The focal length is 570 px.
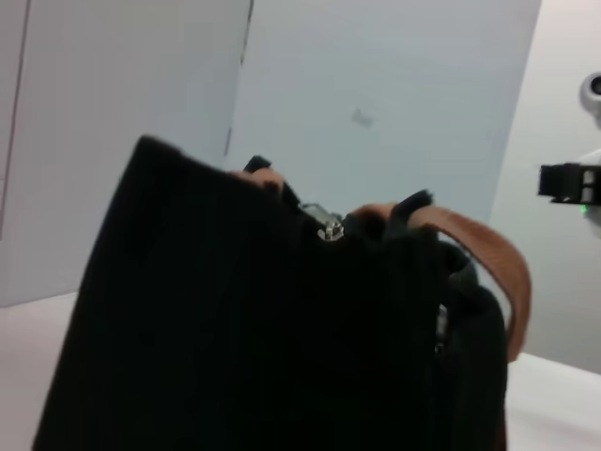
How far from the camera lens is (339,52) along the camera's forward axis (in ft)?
2.728

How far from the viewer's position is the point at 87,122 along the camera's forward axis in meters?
0.606

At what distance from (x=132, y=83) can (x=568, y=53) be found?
1459mm

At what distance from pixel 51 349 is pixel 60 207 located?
0.163 metres

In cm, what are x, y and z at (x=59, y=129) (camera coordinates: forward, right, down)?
(57.4, -23.3, -9.9)

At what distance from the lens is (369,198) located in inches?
33.31

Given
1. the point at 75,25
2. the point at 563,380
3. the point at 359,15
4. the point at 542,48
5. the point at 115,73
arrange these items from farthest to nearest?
the point at 542,48, the point at 359,15, the point at 563,380, the point at 115,73, the point at 75,25

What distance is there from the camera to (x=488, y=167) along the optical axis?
2.610ft

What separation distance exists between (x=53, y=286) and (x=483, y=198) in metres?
0.564

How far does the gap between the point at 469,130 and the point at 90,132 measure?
49.4 cm

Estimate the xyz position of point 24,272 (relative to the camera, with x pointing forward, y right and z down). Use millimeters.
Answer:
(593, -276, 45)

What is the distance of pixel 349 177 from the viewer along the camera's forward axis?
85.0 cm

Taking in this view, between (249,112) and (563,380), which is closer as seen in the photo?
(563,380)

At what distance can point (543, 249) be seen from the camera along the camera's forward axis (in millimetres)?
1730

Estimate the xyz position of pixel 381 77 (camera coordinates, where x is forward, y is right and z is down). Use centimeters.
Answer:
(81.9, 12.5, -21.5)

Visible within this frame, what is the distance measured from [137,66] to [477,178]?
0.472m

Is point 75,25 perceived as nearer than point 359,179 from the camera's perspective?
Yes

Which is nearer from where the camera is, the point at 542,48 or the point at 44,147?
the point at 44,147

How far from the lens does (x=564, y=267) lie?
5.552 ft

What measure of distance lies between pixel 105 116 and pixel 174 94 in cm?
12.8

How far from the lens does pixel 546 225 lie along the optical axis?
171.8cm

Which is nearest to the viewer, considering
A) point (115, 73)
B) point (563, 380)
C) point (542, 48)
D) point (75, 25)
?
point (75, 25)

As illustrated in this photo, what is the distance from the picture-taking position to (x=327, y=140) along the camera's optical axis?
852 mm
